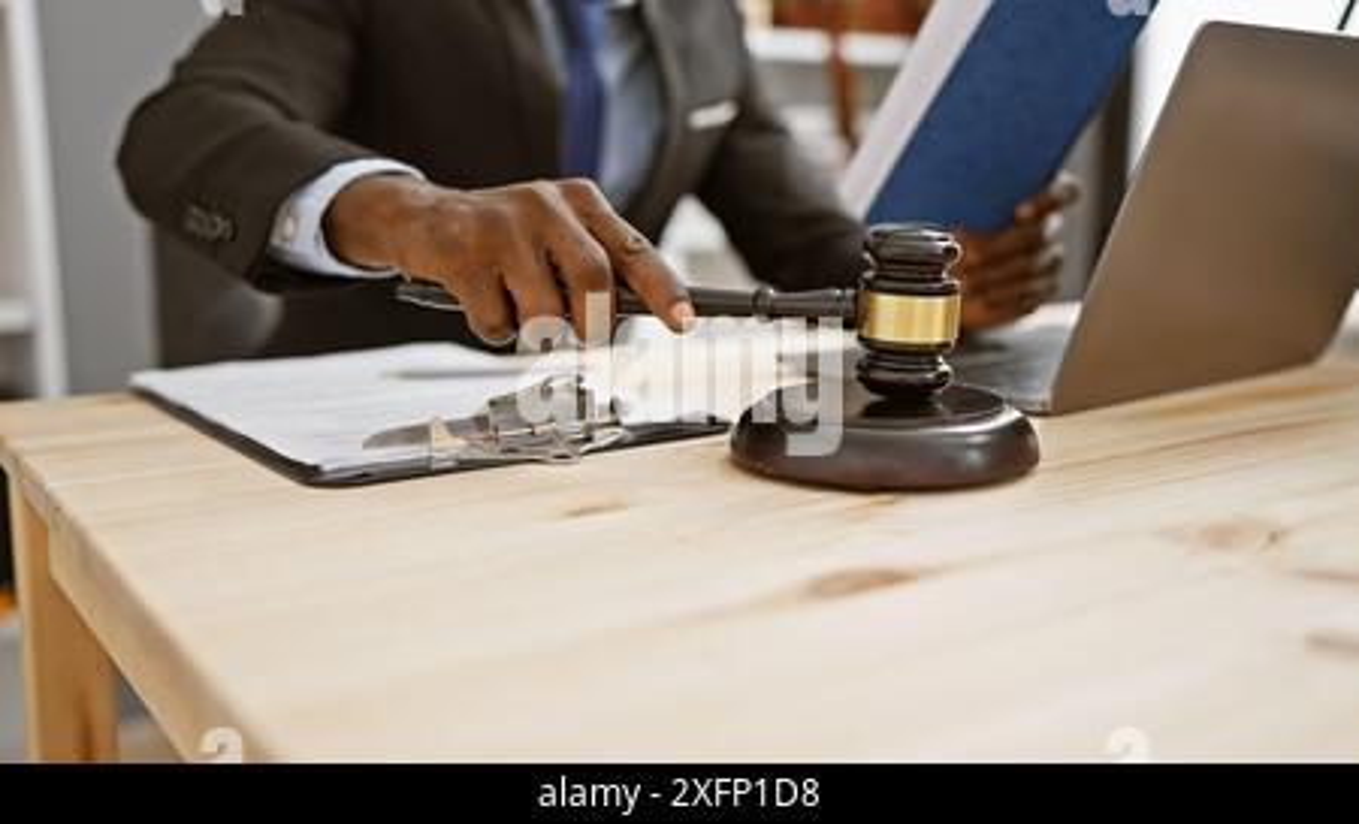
> i need the depth for the wooden sound block
Answer in cm. Leave out the unit.
67.8
> Find the depth of the black clipboard at [412, 466]. Answer in cm. Leave out the unit.
69.1
> Find the distance between the white shirt cuff and the camera. Answer in cm. Leave out the unit.
81.1
> What's the distance to the papers on clipboard at [454, 396] from the camera position in cm? Leave out the unit.
80.9
